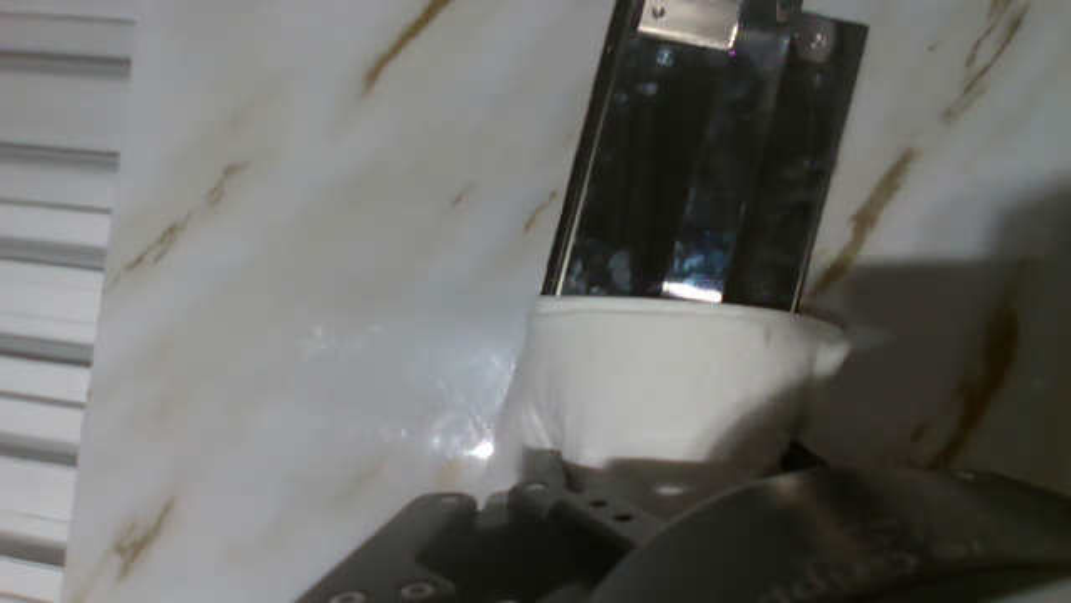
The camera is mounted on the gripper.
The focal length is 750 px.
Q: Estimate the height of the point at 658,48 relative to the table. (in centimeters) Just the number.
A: 4.3
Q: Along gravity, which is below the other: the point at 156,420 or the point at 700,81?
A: point at 156,420
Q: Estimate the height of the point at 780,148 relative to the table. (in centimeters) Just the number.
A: 3.4
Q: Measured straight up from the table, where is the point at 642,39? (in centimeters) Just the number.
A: 4.4
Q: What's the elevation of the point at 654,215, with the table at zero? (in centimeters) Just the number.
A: 3.9
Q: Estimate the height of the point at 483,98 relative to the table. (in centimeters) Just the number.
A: 0.0
